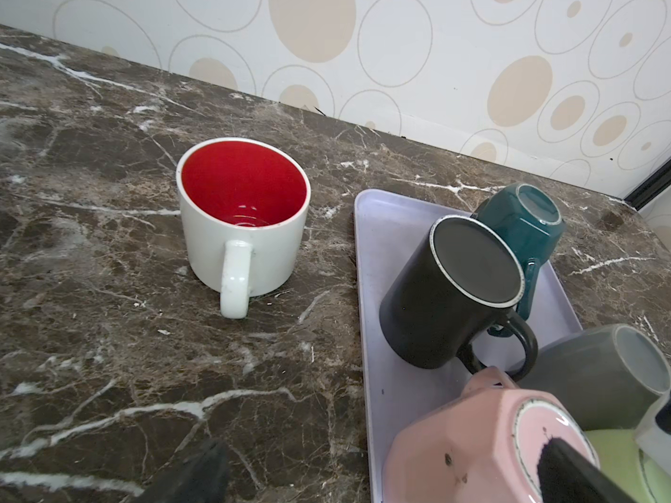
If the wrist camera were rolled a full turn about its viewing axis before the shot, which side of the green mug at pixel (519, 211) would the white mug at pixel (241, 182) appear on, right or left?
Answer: left
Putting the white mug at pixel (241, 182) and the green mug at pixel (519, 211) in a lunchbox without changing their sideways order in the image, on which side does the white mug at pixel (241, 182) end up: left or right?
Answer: left
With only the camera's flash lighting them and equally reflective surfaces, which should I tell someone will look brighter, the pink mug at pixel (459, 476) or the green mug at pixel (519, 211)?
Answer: the pink mug
